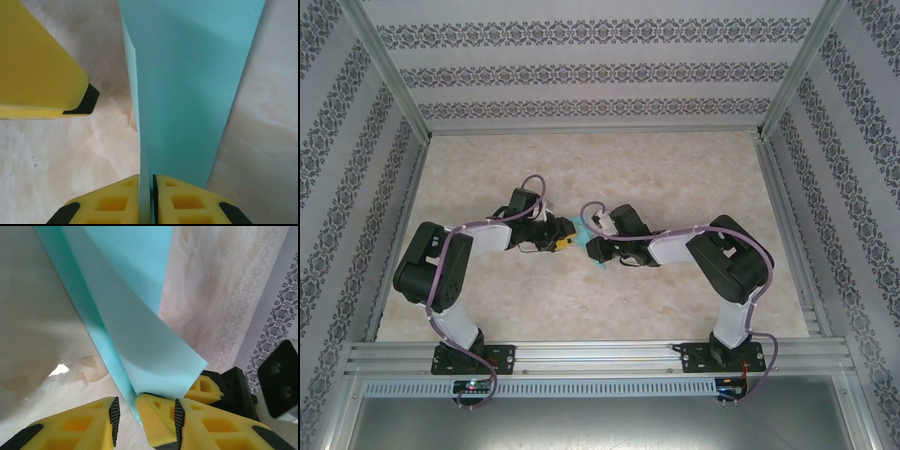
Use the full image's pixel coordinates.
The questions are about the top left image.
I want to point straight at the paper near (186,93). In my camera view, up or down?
up
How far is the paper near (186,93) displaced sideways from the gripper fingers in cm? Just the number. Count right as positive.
2
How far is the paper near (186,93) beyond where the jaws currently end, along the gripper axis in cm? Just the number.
3
